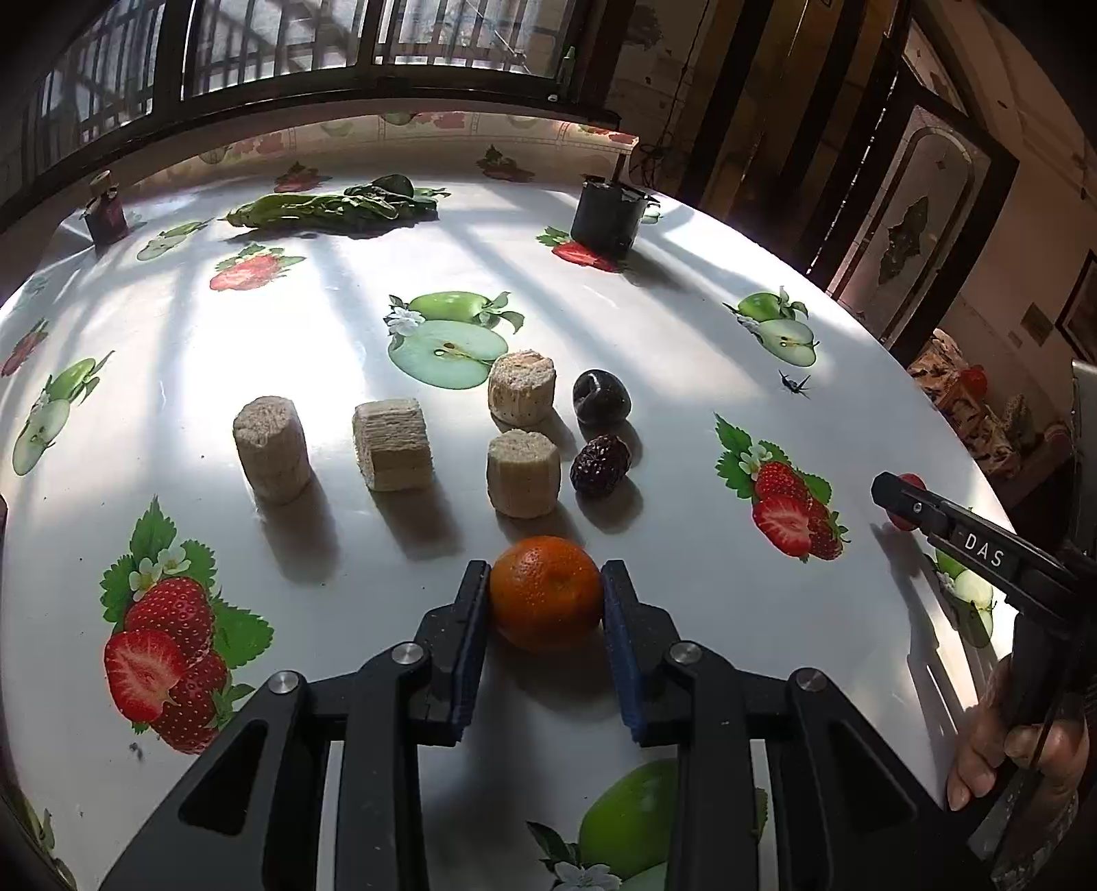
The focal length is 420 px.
Prompt: Seen from the camera, does the black cylindrical motor appear farther or closer than the dark wrinkled date?
A: closer
B: farther
Response: B

Prompt: which way does the black cylindrical motor move in the image to get to the dark wrinkled date, up or down?
A: up
B: down
Response: B

Prompt: Which way does the black cylindrical motor have to go in the picture to reach the dark plum? Up or down?
A: up
B: down
Response: B

Prompt: Ignoring horizontal offset, is the orange tangerine down or up from the black cylindrical motor in the frame?
A: up
B: down
Response: B

Prompt: In terms of width, is the dark wrinkled date larger than 2 inches?
A: No
B: Yes
Response: A

Prompt: Toward the black cylindrical motor: does the dark plum go closer to the camera or farther from the camera?
A: farther
B: closer
Response: A

